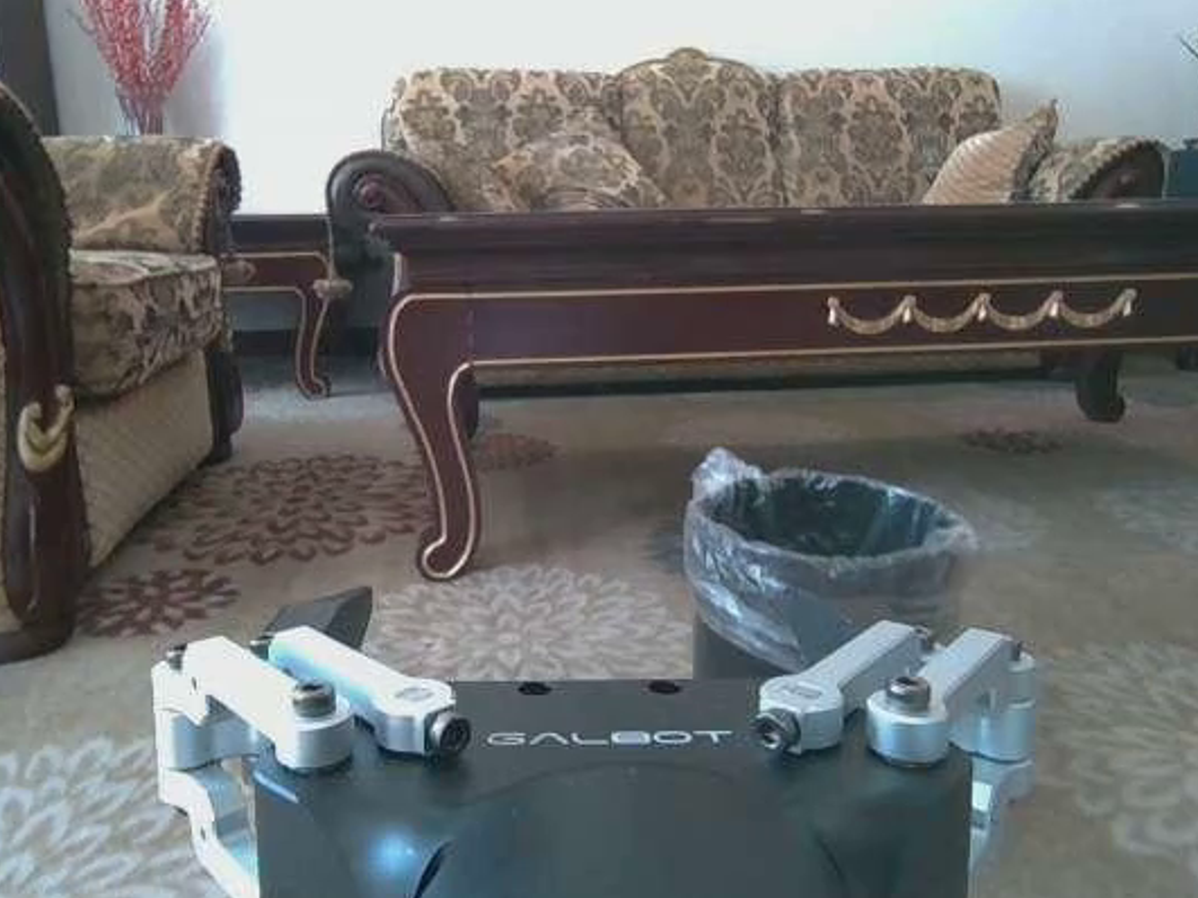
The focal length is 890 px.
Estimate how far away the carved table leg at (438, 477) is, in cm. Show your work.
Actual size ≈ 40.0 cm
Edge pixels: (421, 300), (448, 578)
Size in pixels = √((448 − 421)² + (578 − 300)²) = 279 px
Distance from the camera = focal length × actual size ÷ size in pixels = 890 × 40.0 ÷ 279 = 127.6 cm
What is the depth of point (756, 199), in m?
2.905
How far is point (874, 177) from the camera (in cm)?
291.0
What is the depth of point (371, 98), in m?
3.101
